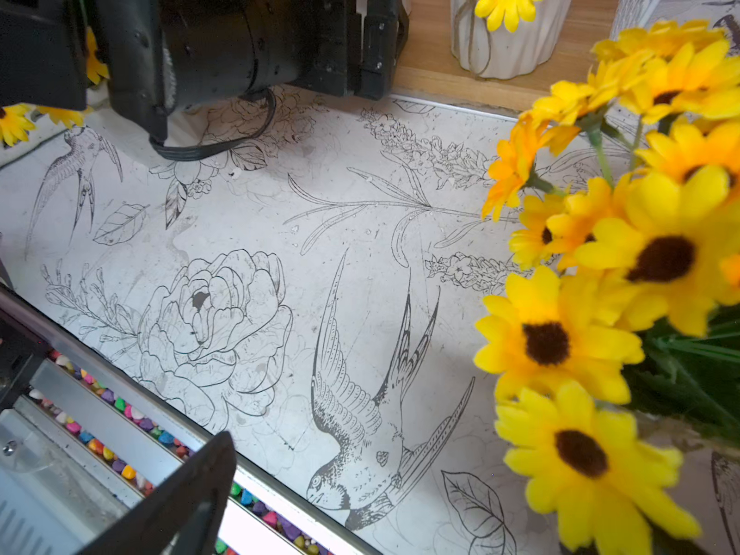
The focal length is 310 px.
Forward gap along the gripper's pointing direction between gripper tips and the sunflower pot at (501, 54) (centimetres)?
22.7 cm
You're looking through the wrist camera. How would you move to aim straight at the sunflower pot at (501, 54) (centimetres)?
8.7 cm to the right, 12.1 cm up
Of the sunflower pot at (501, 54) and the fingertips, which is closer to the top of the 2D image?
the sunflower pot at (501, 54)
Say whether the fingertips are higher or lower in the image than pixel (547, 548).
higher
